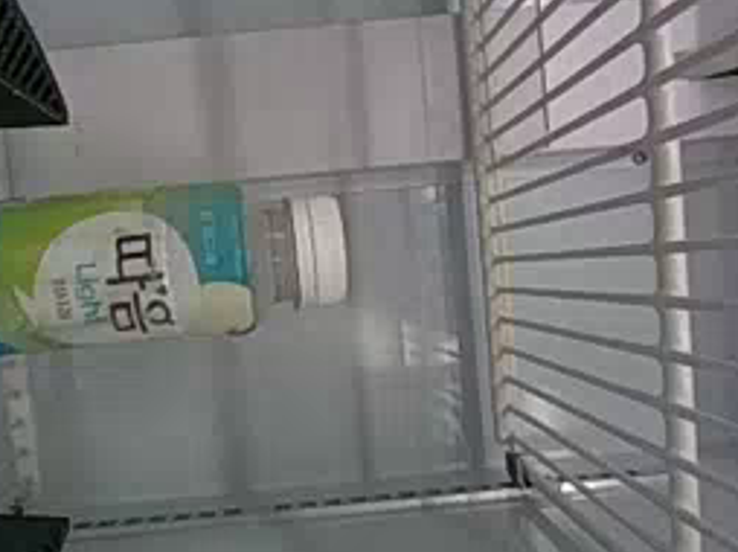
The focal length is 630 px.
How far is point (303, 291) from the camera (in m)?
0.219
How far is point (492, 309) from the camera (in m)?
0.359
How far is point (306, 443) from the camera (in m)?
0.398
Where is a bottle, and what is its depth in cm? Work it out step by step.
Location: (65, 271)
Endpoints: (69, 195), (85, 343)
Size in pixels = sqrt((85 - 69)^2 + (343 - 195)^2) = 149 px
Real size ≈ 5.1 cm
Depth = focal length * real size / size in pixels = 630 * 5.1 / 149 = 21.6 cm
